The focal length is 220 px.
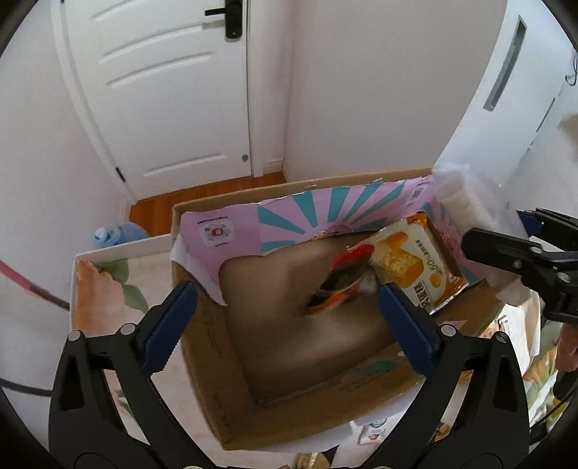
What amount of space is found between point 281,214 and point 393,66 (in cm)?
38.1

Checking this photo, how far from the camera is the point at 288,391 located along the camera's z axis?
161mm

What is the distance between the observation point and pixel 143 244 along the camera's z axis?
20.8 cm

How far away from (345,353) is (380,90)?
1.550ft

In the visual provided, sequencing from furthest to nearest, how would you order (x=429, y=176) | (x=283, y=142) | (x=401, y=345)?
(x=283, y=142) > (x=429, y=176) > (x=401, y=345)

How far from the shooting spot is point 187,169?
1.112 meters

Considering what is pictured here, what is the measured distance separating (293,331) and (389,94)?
445mm

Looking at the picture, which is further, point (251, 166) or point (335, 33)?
point (251, 166)

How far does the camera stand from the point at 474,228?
9.0 centimetres

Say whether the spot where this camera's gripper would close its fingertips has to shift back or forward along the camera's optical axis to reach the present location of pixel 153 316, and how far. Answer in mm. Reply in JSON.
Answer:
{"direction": "back", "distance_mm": 59}

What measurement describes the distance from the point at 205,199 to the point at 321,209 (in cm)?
10.4

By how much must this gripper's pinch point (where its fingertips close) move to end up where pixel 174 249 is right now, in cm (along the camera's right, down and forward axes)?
(-7.7, -1.5, 0.4)

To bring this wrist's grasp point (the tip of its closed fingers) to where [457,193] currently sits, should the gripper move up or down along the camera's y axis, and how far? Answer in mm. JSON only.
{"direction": "up", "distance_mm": 50}

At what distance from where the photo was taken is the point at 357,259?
206 millimetres

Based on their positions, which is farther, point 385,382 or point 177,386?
point 177,386

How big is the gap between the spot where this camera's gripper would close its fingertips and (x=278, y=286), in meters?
0.100

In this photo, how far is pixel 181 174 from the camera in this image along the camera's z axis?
1121 mm

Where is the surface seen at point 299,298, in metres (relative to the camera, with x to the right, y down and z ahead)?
(0.010, 0.081, 0.220)

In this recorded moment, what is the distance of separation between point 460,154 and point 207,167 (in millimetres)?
1157

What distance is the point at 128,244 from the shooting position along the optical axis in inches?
7.91

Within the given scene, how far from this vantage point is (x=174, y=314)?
7.8 centimetres

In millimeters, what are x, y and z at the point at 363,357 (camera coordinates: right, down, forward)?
(75, 139, 185)

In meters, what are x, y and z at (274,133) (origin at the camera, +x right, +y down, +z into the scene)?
(-0.083, -0.459, 1.116)

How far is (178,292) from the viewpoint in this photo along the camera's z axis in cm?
9.0

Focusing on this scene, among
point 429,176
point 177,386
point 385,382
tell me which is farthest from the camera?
point 429,176

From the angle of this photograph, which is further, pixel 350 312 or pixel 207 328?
pixel 350 312

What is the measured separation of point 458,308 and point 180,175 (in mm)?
1290
